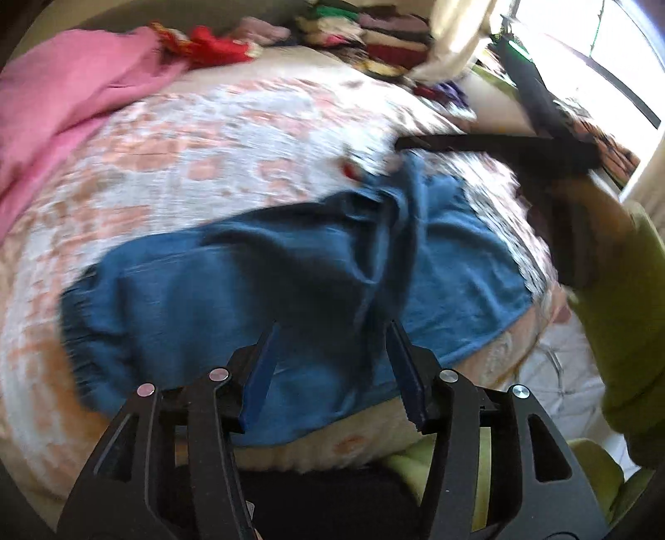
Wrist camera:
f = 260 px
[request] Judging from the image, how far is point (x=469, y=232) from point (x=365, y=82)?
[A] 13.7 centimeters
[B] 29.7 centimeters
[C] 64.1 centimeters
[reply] C
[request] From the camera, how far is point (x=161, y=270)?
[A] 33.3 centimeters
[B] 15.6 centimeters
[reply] B
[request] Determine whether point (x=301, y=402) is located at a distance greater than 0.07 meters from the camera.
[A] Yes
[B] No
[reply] A
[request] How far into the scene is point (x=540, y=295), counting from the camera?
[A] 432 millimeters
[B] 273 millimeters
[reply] B
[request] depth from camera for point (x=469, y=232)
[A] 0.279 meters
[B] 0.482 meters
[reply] A
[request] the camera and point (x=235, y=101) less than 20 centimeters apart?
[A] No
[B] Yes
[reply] A
